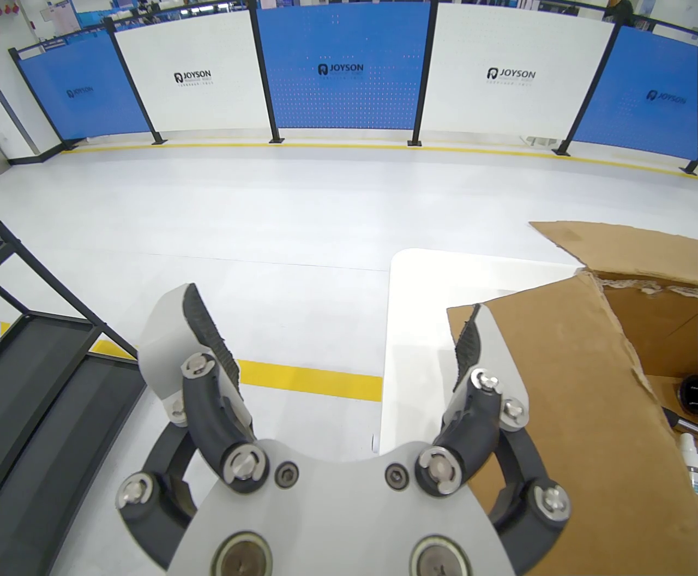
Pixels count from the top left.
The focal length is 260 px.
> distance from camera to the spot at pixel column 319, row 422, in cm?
95.1 centimeters.
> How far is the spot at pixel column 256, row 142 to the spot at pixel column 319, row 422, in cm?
289.4 centimeters.
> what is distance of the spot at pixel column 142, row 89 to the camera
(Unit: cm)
256.0 centimeters.
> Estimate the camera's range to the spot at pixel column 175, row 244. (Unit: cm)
162.6 centimeters.
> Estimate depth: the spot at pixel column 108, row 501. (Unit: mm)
762 millimeters.
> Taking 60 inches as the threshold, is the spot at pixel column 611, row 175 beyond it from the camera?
Yes.
